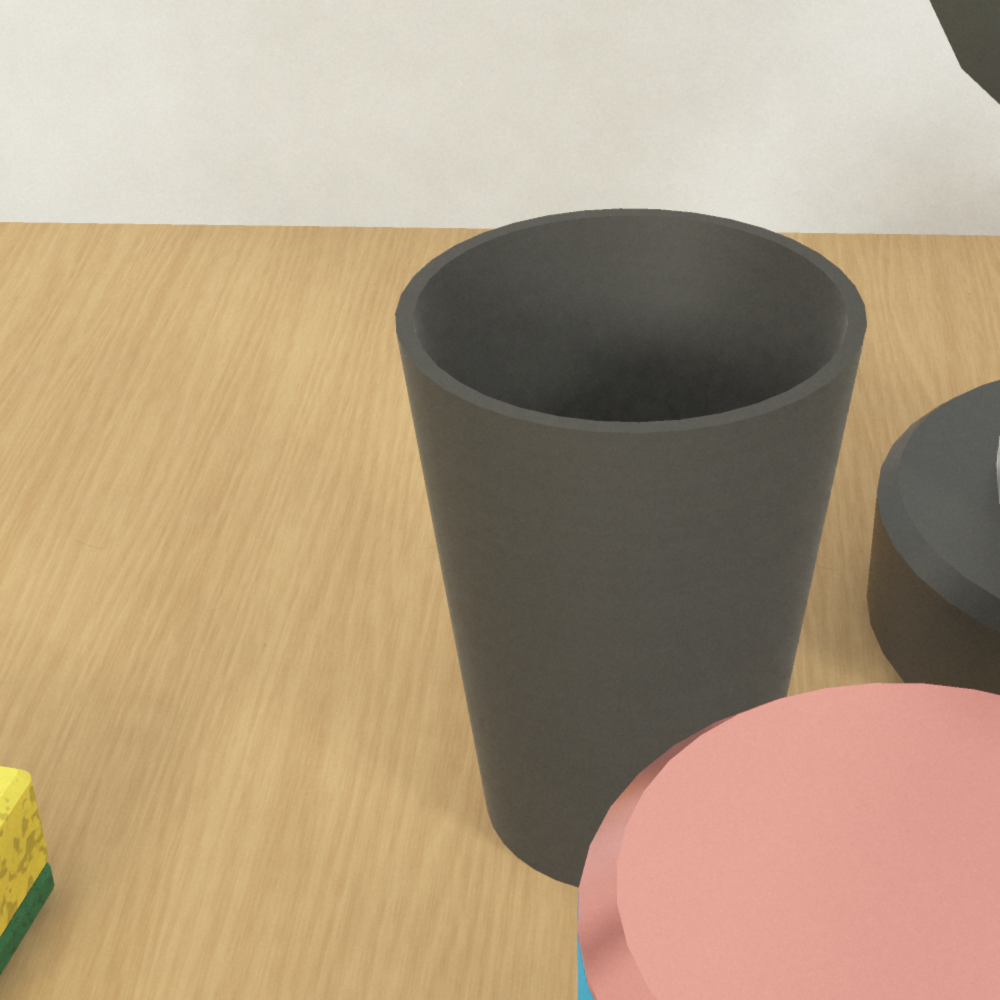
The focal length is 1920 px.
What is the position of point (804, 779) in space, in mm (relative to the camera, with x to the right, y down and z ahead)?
(33, 31, 210)

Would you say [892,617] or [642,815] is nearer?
[642,815]

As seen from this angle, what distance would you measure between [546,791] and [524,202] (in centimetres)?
27.4

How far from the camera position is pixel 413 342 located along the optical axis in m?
0.304

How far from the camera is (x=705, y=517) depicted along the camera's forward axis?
292mm

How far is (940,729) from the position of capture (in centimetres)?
21.7

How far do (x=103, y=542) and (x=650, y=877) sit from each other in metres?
0.271

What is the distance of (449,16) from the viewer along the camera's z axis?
0.542 m

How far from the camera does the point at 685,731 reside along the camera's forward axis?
322 millimetres

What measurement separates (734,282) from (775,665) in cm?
6.8

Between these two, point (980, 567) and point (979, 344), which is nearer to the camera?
point (980, 567)

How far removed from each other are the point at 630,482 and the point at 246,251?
12.10 inches

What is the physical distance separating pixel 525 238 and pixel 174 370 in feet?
0.644

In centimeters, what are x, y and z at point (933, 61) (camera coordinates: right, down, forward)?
(12.1, -12.3, 53.7)

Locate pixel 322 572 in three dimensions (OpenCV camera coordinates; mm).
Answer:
(-40, 16, 433)

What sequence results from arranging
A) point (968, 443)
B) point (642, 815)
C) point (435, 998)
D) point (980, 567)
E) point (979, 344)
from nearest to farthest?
point (642, 815) → point (435, 998) → point (980, 567) → point (968, 443) → point (979, 344)

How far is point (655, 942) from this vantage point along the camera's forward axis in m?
0.191

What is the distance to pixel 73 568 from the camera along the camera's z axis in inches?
17.20

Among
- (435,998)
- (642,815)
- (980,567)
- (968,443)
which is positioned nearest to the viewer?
(642,815)

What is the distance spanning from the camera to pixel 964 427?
1.348ft

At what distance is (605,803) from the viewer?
0.332 metres

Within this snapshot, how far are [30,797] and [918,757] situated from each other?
18.1cm
